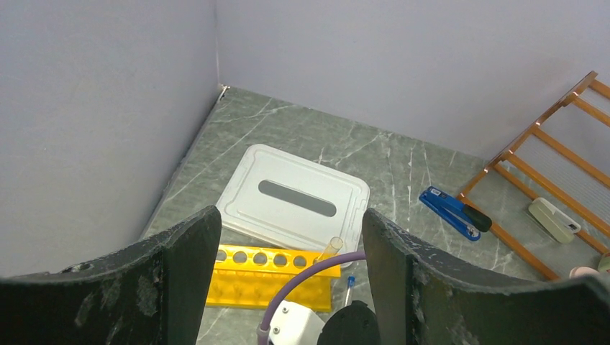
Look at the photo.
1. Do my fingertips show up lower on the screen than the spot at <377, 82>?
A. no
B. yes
B
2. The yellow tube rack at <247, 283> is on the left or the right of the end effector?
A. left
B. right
A
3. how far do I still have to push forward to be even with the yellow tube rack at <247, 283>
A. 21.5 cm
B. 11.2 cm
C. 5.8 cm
B
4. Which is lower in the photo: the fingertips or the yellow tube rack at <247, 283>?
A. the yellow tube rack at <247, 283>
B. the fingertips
A
